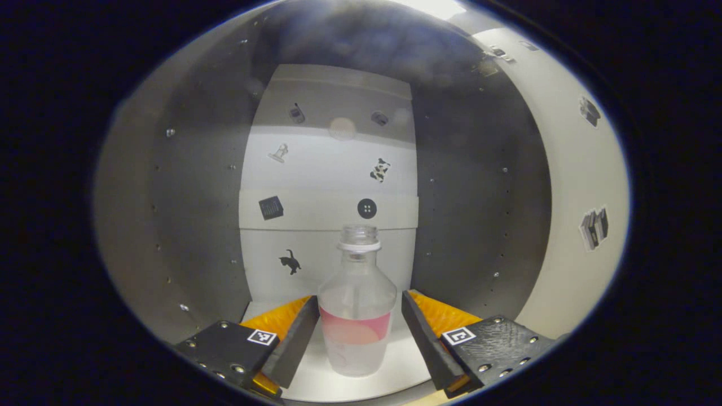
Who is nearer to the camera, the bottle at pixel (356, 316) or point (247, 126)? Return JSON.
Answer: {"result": "bottle at pixel (356, 316)"}
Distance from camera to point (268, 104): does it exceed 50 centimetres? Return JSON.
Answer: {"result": false}
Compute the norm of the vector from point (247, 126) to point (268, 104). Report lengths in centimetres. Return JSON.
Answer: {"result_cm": 8.5}
